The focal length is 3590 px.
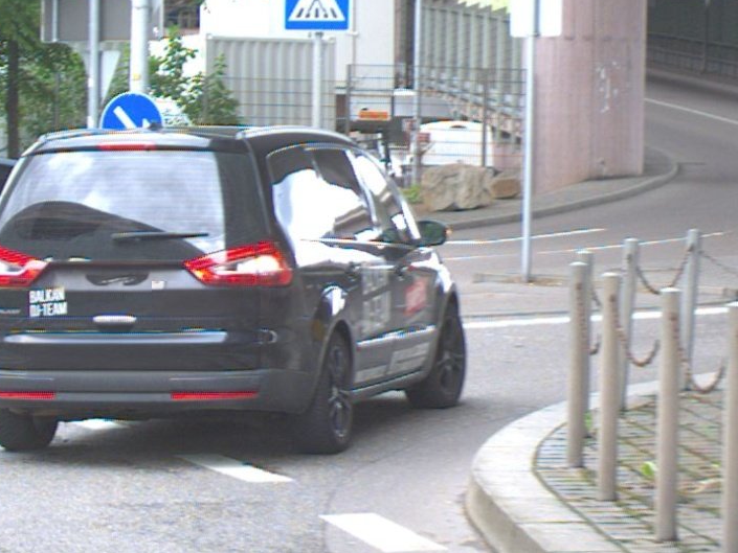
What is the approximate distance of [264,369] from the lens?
58.5ft

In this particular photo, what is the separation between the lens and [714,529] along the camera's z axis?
44.9ft

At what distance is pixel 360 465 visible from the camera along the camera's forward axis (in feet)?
60.0

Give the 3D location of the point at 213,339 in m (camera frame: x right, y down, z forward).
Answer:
(-0.77, 0.31, 17.76)

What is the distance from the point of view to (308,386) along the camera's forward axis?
17923mm

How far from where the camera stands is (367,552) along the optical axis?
14583 mm

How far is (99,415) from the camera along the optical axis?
710 inches

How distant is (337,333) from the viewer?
17.9 metres

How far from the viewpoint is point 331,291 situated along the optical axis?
59.0ft

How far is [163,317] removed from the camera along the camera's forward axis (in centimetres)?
1782

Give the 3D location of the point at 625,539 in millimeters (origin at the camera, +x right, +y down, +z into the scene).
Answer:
(945, 967, 13298)

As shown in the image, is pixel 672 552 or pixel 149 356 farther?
pixel 149 356

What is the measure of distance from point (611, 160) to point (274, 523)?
43019mm

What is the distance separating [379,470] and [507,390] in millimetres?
5430

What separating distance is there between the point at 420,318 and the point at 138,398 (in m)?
2.42

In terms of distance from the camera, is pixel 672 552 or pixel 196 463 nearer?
pixel 672 552

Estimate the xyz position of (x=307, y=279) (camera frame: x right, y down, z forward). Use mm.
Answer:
(-309, 17, 17902)

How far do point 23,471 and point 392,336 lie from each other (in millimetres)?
2224

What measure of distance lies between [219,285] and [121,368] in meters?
0.64

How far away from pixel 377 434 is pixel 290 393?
1.22 m
